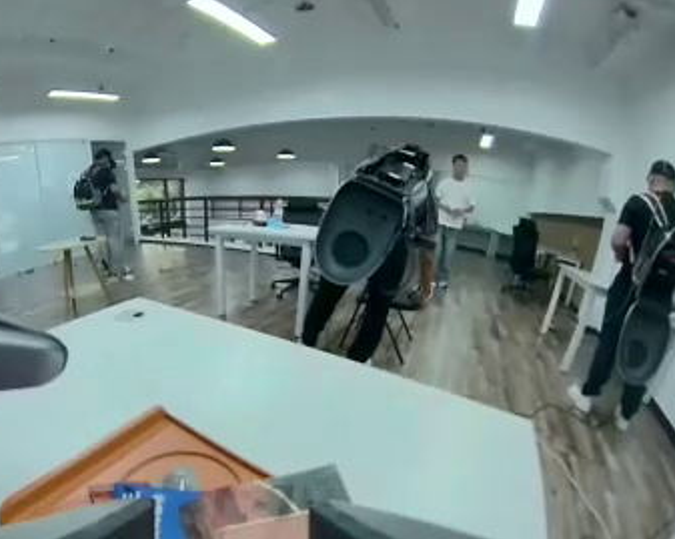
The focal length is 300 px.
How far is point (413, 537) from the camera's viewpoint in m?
0.065

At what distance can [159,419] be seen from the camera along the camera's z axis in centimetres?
17.1

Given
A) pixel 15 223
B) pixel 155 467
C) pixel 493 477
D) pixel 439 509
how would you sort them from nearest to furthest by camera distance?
pixel 155 467 < pixel 439 509 < pixel 493 477 < pixel 15 223

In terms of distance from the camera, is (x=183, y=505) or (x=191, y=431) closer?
(x=183, y=505)

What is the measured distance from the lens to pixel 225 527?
0.094 meters

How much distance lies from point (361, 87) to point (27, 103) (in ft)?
17.169

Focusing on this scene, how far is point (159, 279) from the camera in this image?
3.274 meters

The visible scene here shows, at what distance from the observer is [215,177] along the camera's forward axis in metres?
5.379

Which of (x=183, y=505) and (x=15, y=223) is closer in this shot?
(x=183, y=505)

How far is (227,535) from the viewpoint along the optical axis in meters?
0.091

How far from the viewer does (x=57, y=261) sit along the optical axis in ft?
12.804

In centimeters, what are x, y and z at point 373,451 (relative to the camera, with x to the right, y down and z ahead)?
(4.8, 18.4, 28.9)

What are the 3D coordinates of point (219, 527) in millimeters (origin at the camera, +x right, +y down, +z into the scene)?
(-44, 111, 93)

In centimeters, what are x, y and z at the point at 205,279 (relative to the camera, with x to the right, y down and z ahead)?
(-155.8, 7.3, 343.3)

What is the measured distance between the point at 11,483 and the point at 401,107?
481.4cm

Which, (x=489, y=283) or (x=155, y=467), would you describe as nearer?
(x=155, y=467)

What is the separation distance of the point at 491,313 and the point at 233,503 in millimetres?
3859

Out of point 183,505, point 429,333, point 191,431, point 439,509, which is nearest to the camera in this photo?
point 183,505

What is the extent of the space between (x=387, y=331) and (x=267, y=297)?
47.83 inches

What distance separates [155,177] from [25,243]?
2833 mm

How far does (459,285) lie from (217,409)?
4.591 m

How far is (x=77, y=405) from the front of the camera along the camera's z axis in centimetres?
24.7

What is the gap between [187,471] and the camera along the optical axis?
0.448ft
